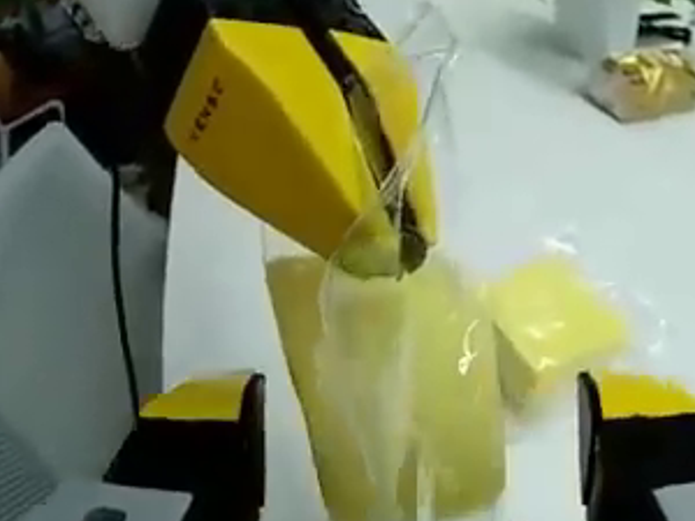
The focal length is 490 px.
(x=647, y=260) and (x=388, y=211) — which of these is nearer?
(x=388, y=211)

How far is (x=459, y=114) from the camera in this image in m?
0.581

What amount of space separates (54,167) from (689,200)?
58.7 cm

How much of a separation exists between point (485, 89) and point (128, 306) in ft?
1.731

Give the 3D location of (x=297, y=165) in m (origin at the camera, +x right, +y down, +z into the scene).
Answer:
(-0.008, -0.015, 0.078)

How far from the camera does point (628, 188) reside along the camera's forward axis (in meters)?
0.415

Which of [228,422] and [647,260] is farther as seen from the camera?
[647,260]

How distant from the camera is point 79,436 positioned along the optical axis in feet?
0.917

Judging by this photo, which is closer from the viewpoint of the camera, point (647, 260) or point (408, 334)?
point (408, 334)

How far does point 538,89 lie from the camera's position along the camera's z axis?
60.7cm

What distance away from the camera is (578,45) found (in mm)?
656

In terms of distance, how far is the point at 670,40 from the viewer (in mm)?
673

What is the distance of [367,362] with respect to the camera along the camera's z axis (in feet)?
0.297

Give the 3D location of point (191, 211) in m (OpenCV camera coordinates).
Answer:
(-0.172, -0.048, 0.517)

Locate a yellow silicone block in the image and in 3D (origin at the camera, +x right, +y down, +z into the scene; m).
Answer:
[383, 392], at (0.006, 0.025, 0.091)

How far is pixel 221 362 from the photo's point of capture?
35.7 centimetres

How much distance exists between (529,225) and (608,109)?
25.1 centimetres

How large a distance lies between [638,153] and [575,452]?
1.167 feet
